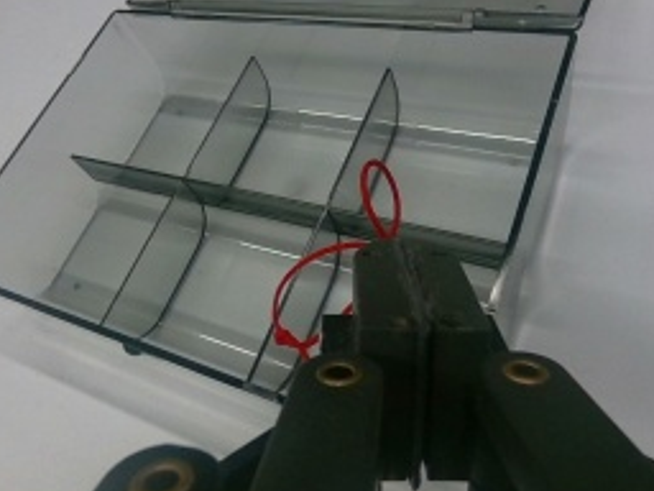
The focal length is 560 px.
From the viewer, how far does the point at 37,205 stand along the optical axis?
21.8 centimetres

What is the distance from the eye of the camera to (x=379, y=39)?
9.30 inches

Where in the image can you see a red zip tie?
[323, 282]

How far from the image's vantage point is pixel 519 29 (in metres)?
0.161

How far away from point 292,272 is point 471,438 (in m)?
0.118

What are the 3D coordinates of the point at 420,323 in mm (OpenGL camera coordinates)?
(13, -11, -79)

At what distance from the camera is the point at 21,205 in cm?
21.3

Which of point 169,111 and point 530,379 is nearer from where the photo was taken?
point 530,379

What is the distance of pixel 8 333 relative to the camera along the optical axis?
0.227m

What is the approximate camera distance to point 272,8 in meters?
0.200

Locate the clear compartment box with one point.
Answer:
(44,190)

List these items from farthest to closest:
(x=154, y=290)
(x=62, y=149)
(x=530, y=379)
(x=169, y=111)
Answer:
(x=169, y=111), (x=62, y=149), (x=154, y=290), (x=530, y=379)

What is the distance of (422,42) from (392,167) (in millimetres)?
62

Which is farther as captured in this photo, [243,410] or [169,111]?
[169,111]

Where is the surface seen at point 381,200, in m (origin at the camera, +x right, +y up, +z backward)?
(0.020, 0.016, -0.196)

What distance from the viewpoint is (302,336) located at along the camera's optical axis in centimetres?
18.3

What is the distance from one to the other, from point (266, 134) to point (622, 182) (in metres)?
0.135

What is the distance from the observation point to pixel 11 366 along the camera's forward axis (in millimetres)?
219

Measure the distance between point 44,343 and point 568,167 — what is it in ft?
0.668
